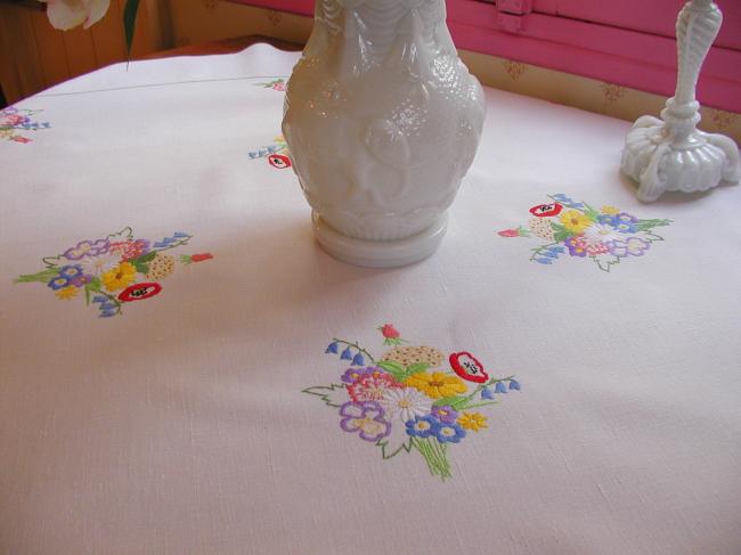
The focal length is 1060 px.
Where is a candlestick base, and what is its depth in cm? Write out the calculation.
Pixel: (677, 155)
Endpoints: (624, 149), (738, 161)
Apparent size = sqrt((738 - 624)**2 + (161 - 149)**2) = 115 px
Real size ~ 11.0 cm
Distance from the camera = focal length * real size / apparent size = 1060 * 11.0 / 115 = 101.4 cm
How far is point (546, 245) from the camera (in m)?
0.932
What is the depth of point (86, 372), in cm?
76.7
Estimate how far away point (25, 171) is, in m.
1.040
